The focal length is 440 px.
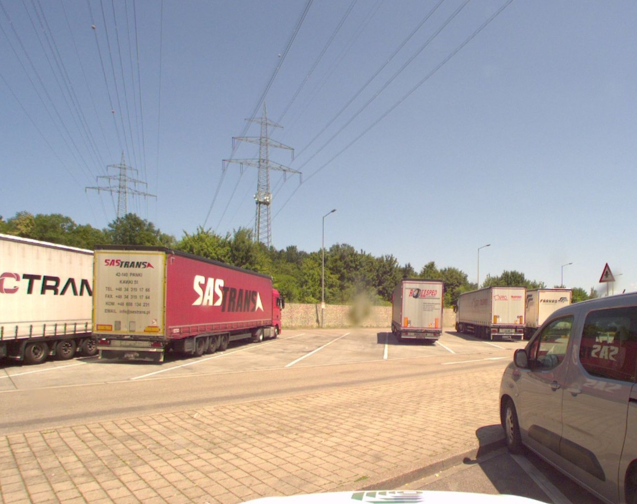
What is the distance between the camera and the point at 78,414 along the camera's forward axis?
7.60 meters

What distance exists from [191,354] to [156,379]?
16.7 ft

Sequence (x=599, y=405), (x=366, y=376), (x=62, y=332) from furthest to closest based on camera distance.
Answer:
(x=62, y=332) → (x=366, y=376) → (x=599, y=405)

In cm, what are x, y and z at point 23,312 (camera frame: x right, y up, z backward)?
(-920, -200, -1539)

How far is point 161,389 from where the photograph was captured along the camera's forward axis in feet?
34.6

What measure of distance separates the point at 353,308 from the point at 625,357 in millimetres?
49823

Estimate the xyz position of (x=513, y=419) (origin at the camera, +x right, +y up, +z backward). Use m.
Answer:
(2.25, -1.88, -4.61)

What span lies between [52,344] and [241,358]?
6.30m

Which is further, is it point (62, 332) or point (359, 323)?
point (359, 323)

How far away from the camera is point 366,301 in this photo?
5640 centimetres

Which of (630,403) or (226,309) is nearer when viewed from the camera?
(630,403)

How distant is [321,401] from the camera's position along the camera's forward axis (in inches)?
300

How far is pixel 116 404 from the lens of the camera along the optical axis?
28.0 ft

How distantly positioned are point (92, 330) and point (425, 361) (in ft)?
43.0

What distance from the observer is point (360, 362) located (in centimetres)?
1653

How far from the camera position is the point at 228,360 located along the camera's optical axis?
17181 mm

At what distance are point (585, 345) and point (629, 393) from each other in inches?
29.1

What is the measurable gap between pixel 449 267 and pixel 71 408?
68669 millimetres

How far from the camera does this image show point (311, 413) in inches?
256

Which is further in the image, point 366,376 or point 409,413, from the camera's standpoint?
point 366,376

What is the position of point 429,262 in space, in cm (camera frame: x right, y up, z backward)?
(1771, -155, -6862)

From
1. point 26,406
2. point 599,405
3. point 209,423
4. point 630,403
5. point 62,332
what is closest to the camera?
point 630,403

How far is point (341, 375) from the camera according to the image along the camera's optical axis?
12316mm
